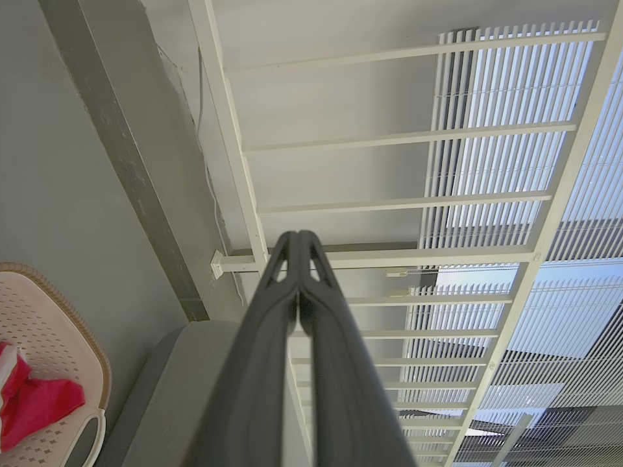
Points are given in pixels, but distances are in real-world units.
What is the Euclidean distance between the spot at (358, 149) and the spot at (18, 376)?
about 97.0 cm

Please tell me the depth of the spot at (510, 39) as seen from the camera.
about 70.5 cm

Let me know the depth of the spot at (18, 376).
about 39.7 cm

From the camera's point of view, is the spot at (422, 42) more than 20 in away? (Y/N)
Y

